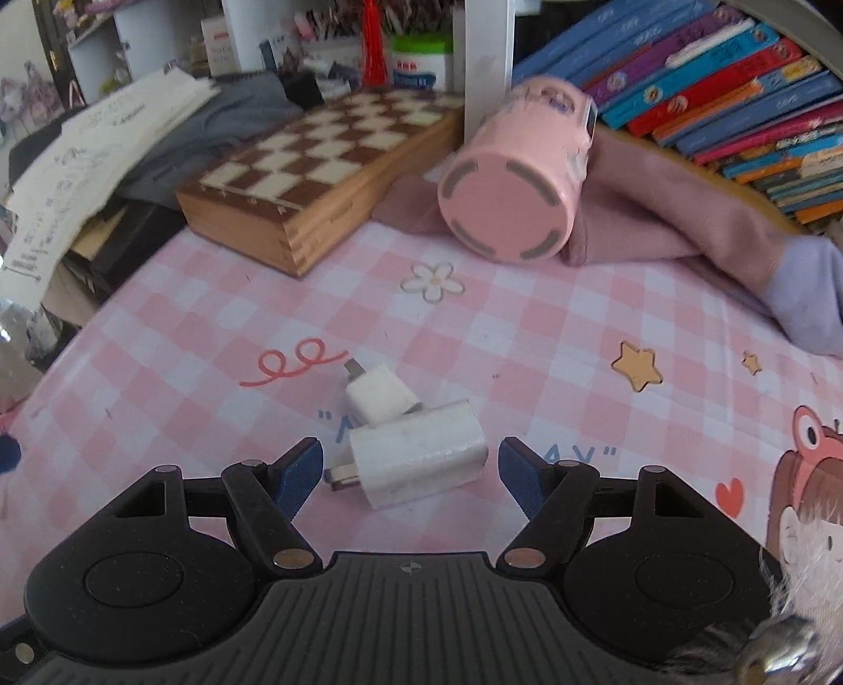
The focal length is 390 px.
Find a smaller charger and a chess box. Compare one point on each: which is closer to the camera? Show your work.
Smaller charger: at (381, 394), depth ≈ 17.7 cm
Chess box: at (316, 173), depth ≈ 25.8 cm
Comparison: 17.7 < 25.8
Closer: smaller charger
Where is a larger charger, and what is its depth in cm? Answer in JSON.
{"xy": [419, 459], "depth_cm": 14.3}
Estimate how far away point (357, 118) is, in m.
0.323
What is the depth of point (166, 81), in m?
0.410
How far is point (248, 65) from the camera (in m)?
0.466
